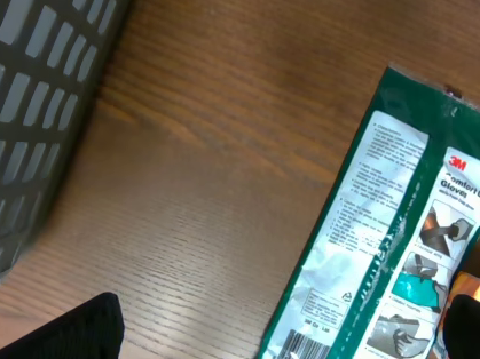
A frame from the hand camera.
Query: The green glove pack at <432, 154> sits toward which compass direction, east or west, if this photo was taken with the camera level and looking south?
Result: west
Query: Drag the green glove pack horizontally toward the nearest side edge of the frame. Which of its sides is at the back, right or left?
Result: left
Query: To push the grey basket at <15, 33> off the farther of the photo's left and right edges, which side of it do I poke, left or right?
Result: left
